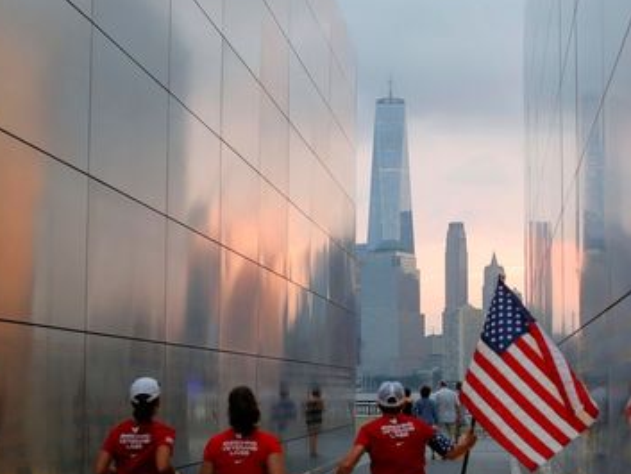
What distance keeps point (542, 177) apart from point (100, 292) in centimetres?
1249

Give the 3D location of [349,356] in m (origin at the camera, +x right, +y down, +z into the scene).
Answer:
(0.91, 3.20, 31.81)

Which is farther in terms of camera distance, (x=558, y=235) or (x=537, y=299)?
(x=537, y=299)

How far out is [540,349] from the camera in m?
7.46

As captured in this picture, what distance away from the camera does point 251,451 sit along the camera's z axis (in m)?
7.75

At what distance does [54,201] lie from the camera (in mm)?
10411

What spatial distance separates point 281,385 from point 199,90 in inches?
285

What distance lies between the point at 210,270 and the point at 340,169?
48.6 feet

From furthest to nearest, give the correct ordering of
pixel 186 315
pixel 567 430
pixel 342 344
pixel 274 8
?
pixel 342 344, pixel 274 8, pixel 186 315, pixel 567 430

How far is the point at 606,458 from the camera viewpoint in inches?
378

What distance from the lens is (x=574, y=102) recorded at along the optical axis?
522 inches

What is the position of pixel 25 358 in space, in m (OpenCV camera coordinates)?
(-2.31, 0.98, 9.74)

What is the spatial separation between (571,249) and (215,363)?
4.94 m

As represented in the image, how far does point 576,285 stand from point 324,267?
13.6m

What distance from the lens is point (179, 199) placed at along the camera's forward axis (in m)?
14.4

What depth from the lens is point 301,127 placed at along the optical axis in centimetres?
2366

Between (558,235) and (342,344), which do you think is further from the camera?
(342,344)

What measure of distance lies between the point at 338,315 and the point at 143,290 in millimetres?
16766

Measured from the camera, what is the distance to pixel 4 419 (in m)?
9.29

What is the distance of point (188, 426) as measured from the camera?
14532 millimetres

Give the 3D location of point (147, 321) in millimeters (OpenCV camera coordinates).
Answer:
(-1807, 911, 13028)

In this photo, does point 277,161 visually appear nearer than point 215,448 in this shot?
No

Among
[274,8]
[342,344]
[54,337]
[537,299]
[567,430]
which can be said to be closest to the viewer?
[567,430]
